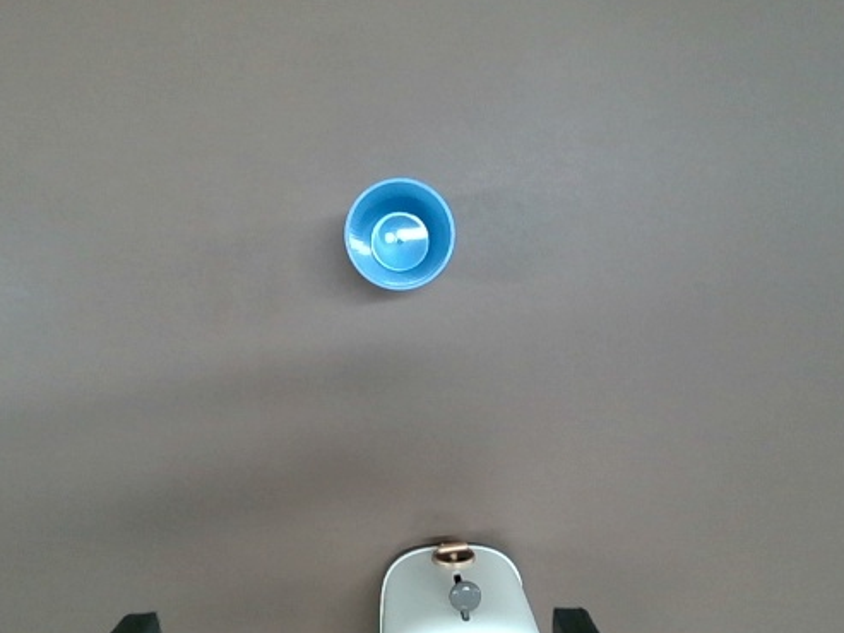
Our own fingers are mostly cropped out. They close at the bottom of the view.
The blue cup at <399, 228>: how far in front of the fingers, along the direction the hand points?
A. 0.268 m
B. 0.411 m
B

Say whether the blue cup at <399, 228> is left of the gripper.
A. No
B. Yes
A

